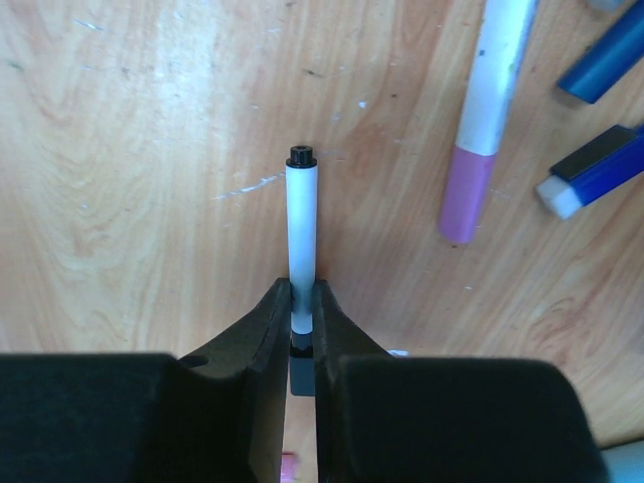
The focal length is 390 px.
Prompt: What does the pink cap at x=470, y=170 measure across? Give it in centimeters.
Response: Around 1.2 cm, I'd say.

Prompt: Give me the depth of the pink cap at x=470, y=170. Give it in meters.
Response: Approximately 0.117 m.

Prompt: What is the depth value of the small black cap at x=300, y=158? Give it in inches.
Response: It's 4.7 in away.

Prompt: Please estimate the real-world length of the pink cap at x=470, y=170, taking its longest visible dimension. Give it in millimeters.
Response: Around 29 mm long.

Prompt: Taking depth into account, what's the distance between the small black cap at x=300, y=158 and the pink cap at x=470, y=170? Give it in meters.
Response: ~0.051 m

